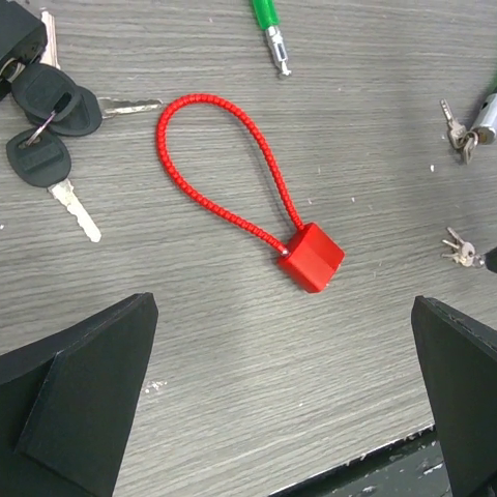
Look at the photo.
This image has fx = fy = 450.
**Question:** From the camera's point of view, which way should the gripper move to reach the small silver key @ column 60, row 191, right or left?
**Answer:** left

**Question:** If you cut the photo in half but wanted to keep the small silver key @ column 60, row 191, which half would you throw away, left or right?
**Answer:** right

